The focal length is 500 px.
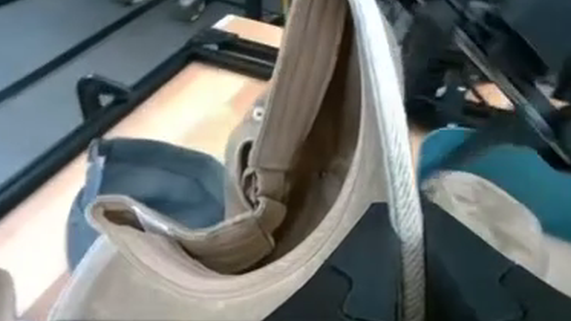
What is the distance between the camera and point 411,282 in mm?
82

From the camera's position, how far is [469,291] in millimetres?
64

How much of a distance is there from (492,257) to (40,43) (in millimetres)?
2958

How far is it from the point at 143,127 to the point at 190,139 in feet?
0.221

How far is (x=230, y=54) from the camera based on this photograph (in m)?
0.823

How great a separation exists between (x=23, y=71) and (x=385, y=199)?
269.4 centimetres

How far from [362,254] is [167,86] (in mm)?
723

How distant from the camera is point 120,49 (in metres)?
2.667

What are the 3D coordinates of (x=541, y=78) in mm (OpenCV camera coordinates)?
(167, -53, 303)

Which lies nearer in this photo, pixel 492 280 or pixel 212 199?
pixel 492 280

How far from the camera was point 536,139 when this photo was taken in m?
0.309

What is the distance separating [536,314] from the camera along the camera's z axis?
0.189 feet

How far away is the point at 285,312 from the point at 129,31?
9.837 feet

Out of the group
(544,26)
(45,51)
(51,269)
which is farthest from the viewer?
(45,51)

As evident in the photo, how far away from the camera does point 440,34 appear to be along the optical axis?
312 millimetres

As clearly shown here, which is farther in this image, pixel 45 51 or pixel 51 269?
pixel 45 51

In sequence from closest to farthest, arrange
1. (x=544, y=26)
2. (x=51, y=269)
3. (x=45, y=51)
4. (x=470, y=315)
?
(x=470, y=315)
(x=544, y=26)
(x=51, y=269)
(x=45, y=51)

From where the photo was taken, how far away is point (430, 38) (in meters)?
0.321

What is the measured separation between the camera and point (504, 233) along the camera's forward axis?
0.450 metres

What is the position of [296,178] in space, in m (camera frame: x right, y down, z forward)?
(0.004, 0.006, 0.175)

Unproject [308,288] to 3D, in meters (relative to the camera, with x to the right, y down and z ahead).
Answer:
(0.003, 0.017, 0.067)

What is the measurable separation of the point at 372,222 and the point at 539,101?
0.266 meters
